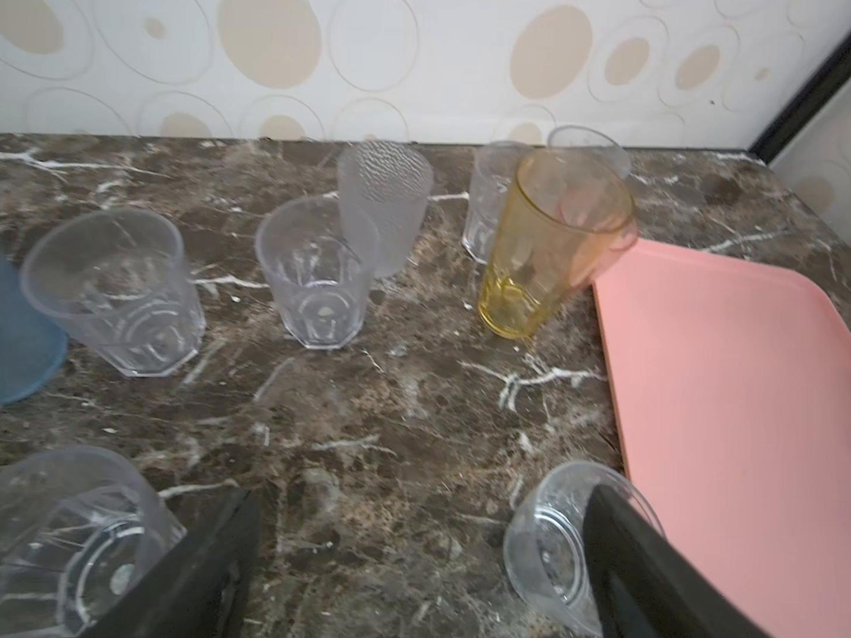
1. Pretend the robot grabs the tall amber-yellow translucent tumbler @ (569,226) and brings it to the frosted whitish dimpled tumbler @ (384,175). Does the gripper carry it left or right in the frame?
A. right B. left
B. left
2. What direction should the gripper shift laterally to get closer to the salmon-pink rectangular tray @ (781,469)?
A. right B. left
A. right
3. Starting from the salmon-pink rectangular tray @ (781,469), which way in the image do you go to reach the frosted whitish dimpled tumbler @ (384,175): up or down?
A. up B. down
A. up
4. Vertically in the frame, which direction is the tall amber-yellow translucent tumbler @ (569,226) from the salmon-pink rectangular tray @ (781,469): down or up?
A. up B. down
A. up
